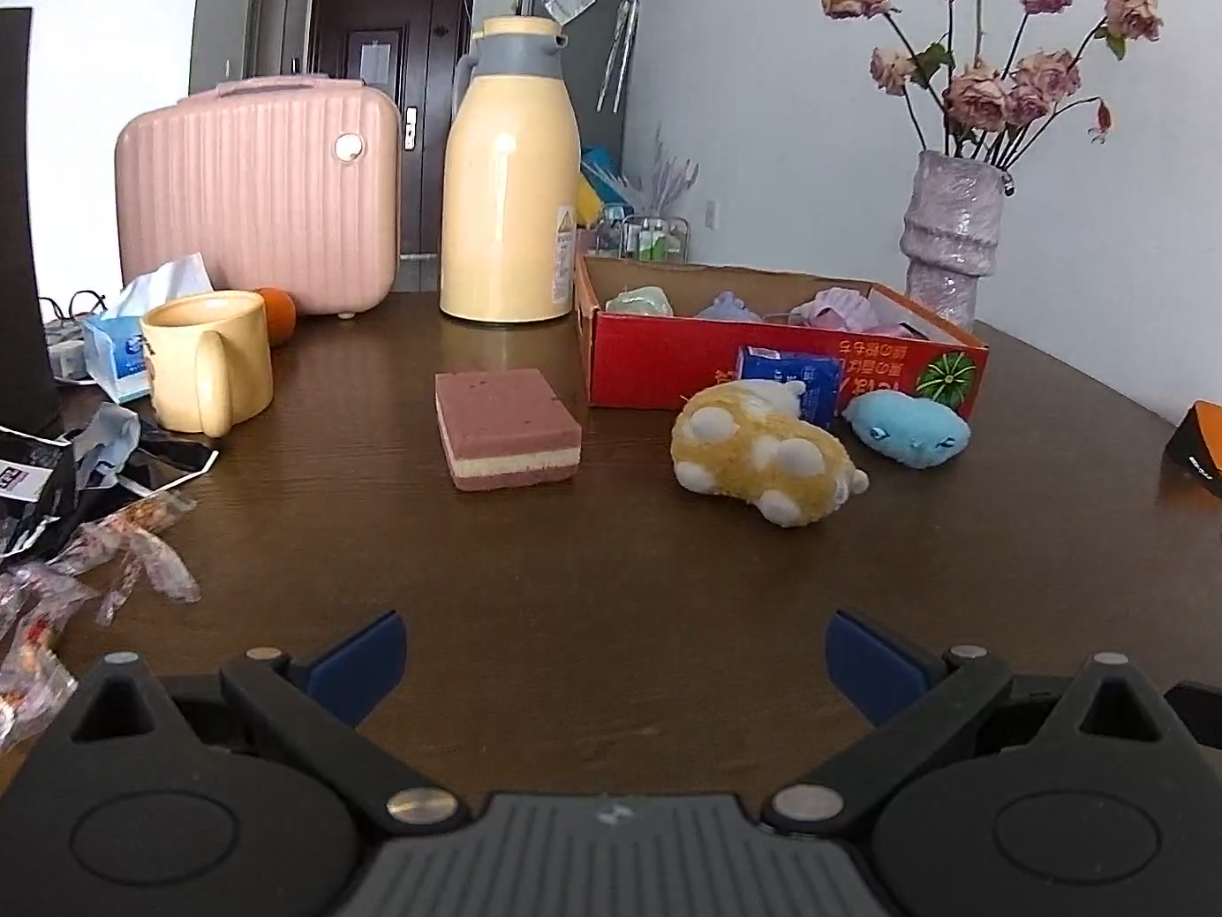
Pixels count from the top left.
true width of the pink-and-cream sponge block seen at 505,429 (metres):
0.076
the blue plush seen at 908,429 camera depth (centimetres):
41.9
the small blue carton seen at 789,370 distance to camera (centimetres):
44.1
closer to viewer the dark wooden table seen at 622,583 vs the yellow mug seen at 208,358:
dark wooden table
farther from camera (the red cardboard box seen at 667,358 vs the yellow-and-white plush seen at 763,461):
red cardboard box
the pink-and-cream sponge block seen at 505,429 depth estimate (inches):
14.1
